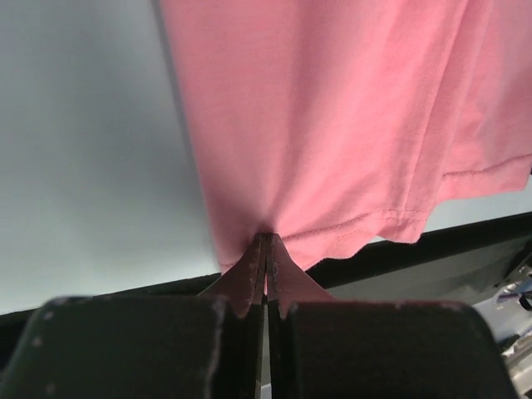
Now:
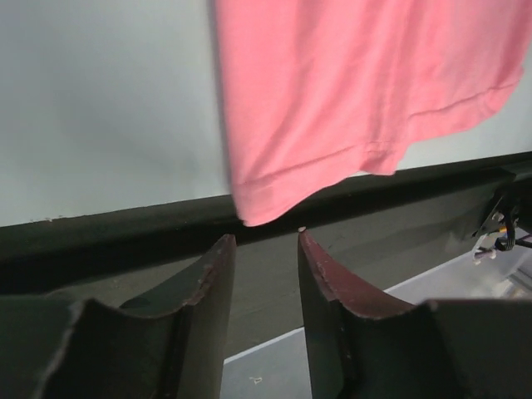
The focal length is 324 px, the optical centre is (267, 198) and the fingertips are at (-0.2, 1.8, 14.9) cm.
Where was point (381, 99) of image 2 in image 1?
[403, 167]
